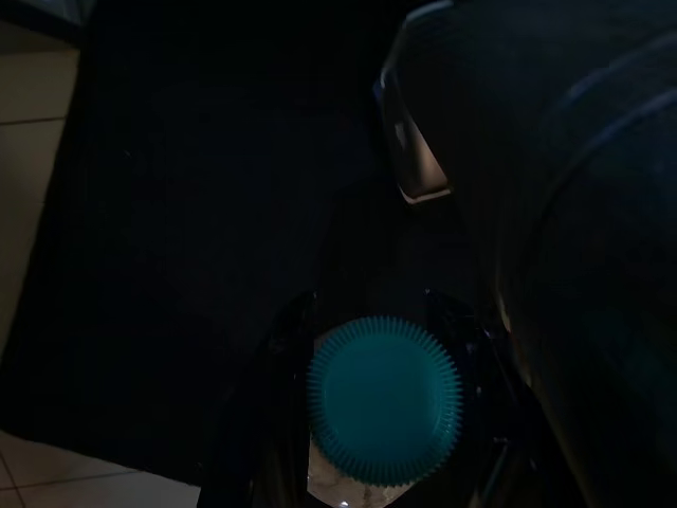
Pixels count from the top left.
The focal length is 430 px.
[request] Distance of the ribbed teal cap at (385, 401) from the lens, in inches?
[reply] 3
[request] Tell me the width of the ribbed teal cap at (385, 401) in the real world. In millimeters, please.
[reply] 28
